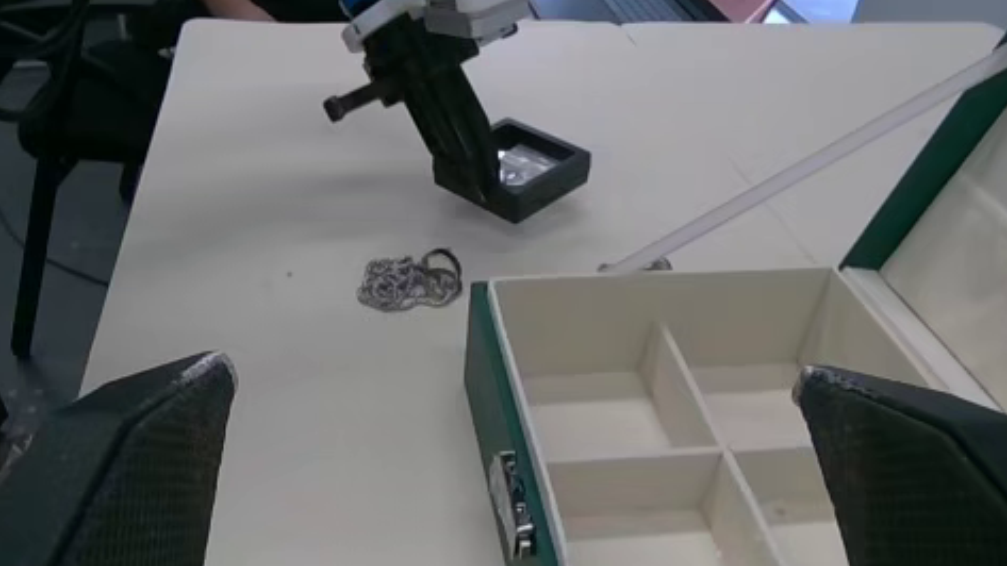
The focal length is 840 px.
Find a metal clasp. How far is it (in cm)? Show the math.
Position in the image: (505, 481)
Endpoints: (496, 453), (525, 556)
Span in pixels = sqrt((525 - 496)**2 + (556 - 453)**2) = 107 px
Physical span ~ 3.5 cm
Depth = focal length * physical span / span in pixels = 840 * 3.5 / 107 = 27.5 cm
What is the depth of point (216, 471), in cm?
9.5
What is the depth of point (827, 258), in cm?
47.5
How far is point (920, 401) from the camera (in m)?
0.08
